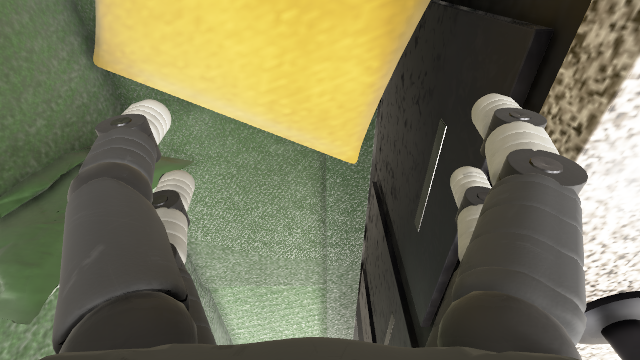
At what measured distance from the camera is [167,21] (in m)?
0.378

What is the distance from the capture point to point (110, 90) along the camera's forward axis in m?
0.528

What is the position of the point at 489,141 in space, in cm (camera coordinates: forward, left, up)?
(9.7, -5.8, 1.3)

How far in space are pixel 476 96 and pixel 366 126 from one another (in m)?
0.165

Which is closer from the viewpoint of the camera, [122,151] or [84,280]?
[84,280]

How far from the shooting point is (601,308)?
339 millimetres

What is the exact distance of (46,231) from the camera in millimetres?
333

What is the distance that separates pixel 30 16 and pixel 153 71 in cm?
15.5

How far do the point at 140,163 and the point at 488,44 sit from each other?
16.38 inches

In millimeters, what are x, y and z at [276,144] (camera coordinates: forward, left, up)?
(607, 93, 76)

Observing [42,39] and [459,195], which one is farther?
[42,39]

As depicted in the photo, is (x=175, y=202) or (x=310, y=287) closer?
(x=175, y=202)

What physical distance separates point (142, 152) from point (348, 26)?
1.108 ft

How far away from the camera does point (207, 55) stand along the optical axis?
39.7 cm

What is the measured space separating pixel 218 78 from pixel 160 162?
0.176 metres

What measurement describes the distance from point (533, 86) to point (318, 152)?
0.391 metres

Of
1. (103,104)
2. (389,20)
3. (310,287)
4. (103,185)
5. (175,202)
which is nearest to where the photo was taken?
(103,185)

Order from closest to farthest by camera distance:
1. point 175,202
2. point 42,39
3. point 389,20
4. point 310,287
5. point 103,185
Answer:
point 103,185 → point 175,202 → point 389,20 → point 42,39 → point 310,287

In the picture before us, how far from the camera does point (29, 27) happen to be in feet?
1.259

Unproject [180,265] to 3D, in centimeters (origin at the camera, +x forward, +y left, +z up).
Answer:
(10.1, 5.0, -3.0)

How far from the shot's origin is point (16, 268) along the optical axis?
294 mm

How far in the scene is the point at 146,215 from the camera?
6.4cm

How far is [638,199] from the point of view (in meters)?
0.250
